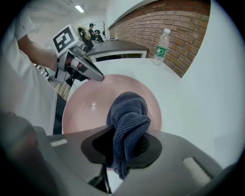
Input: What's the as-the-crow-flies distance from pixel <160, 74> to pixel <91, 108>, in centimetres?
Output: 35.1 centimeters
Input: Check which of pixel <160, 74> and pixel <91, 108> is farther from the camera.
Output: pixel <160, 74>
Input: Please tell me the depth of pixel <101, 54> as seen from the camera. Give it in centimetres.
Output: 56.7 centimeters
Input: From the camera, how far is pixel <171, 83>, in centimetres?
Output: 23.2 centimeters
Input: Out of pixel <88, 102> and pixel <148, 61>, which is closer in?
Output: pixel <88, 102>
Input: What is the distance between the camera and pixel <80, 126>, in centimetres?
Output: 13.0 centimeters
